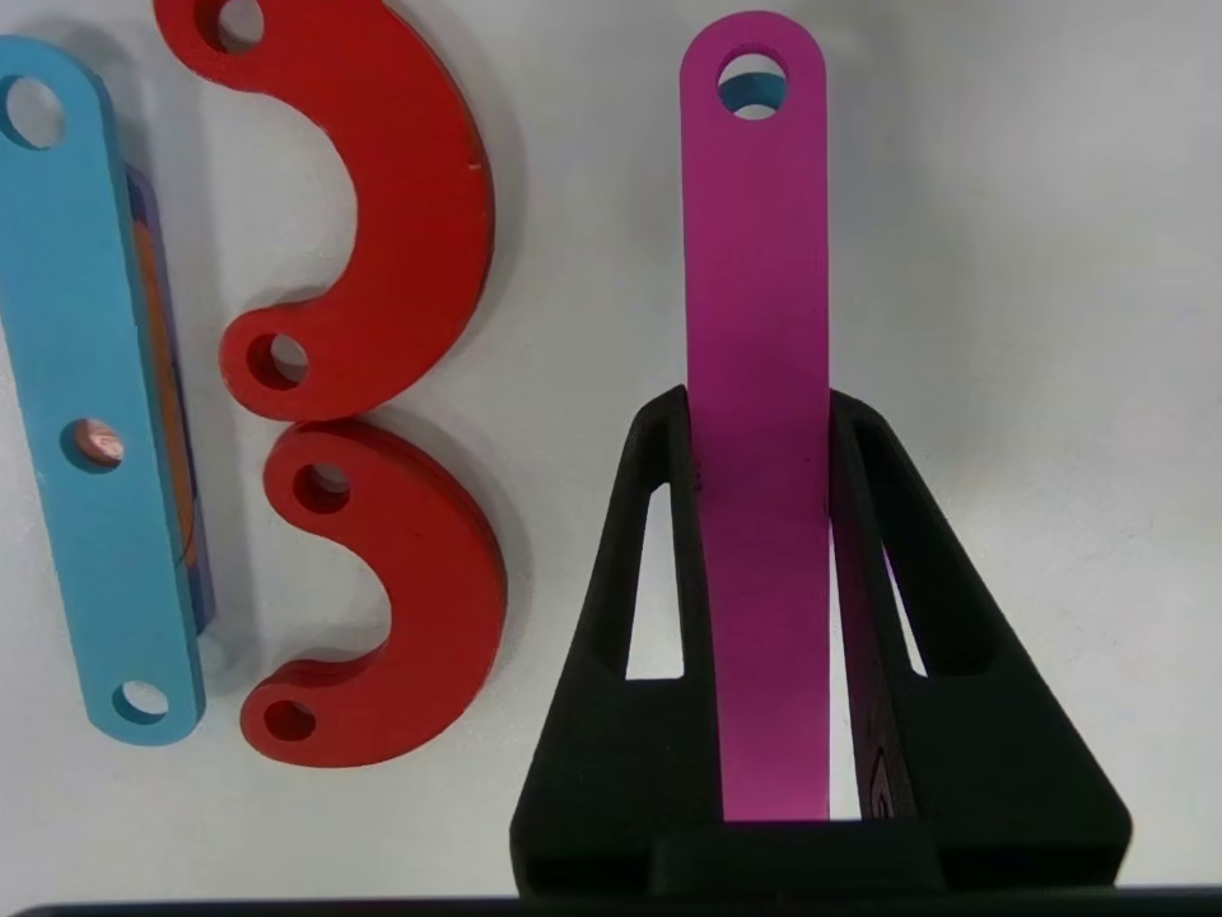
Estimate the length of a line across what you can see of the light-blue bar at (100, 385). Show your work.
Actual span ≈ 2.2 cm
Edges: (19, 403), (153, 374)
Apparent span = √((153 − 19)² + (403 − 374)²) = 137 px
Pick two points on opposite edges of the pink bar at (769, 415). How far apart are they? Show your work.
Actual span ≈ 1.9 cm
Edges: (690, 416), (829, 415)
Apparent span = √((829 − 690)² + (416 − 415)²) = 139 px
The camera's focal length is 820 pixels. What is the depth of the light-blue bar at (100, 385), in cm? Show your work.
Depth = focal length × actual span ÷ apparent span = 820 × 2.2 ÷ 137 = 13.2 cm
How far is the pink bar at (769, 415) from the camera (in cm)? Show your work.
Depth = focal length × actual span ÷ apparent span = 820 × 1.9 ÷ 139 = 11.2 cm
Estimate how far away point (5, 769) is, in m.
0.166
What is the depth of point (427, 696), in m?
0.157
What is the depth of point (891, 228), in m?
0.140
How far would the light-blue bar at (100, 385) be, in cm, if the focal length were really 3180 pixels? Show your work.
Depth = focal length × actual span ÷ apparent span = 3180 × 2.2 ÷ 137 = 51.1 cm
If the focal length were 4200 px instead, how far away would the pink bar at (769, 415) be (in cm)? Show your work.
Depth = focal length × actual span ÷ apparent span = 4200 × 1.9 ÷ 139 = 57.4 cm
